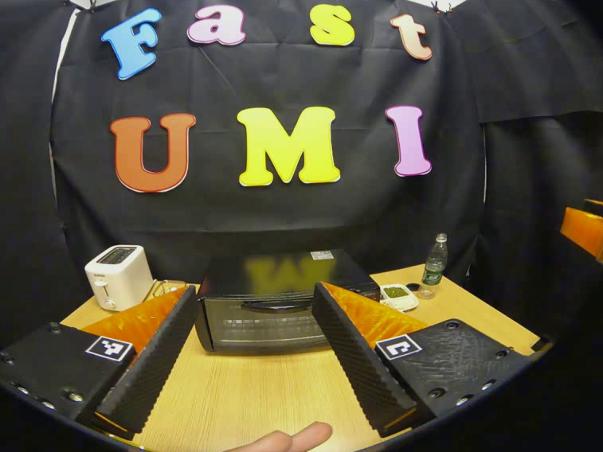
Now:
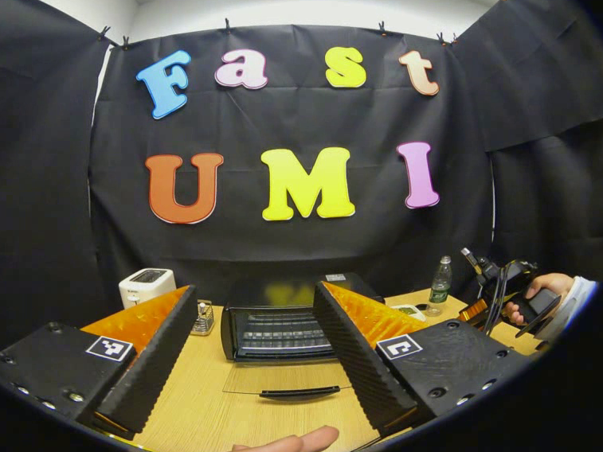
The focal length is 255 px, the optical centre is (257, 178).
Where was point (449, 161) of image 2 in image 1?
[441, 128]
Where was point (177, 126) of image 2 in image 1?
[144, 86]
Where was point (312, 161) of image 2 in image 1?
[294, 121]
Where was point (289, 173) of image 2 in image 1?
[268, 134]
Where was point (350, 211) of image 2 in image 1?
[335, 176]
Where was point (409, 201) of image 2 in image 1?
[399, 169]
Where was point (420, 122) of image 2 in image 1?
[411, 86]
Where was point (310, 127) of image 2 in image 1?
[292, 85]
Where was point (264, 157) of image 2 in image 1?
[241, 116]
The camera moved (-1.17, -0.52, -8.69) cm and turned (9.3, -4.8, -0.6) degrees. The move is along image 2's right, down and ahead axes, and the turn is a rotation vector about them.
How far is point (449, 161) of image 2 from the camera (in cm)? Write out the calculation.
Same point in image 1: (441, 128)
Lens distortion: too large to triangulate
Estimated depth: about 82.0 cm
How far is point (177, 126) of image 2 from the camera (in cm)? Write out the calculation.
Same point in image 1: (144, 86)
Lens distortion: too large to triangulate
Estimated depth: about 97.4 cm
